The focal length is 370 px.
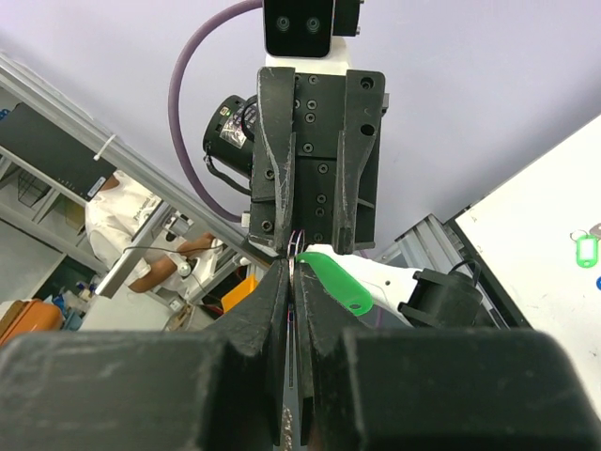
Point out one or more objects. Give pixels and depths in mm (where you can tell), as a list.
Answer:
- thin silver key (289,357)
- green tag (338,280): 164 mm

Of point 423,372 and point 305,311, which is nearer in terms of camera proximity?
point 423,372

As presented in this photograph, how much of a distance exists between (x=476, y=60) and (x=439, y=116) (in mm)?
99

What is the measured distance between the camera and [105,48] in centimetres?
54.1

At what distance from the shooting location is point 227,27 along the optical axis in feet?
1.765

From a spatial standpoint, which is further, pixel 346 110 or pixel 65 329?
pixel 65 329

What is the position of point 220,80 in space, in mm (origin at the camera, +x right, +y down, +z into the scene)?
(-123, -226, 578)

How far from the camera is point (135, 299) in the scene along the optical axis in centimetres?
263.8

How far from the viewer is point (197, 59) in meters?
0.562

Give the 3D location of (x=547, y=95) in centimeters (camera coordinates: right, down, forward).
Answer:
(42.0, -21.7, 61.6)

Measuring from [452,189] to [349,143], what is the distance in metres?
0.585

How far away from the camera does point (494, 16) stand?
550 millimetres

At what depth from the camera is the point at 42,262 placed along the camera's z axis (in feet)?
8.355

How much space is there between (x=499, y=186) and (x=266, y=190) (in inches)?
23.44

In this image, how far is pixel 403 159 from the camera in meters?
0.672

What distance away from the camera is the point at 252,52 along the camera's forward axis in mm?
558

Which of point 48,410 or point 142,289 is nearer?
point 48,410

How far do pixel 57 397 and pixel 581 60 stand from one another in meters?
0.783
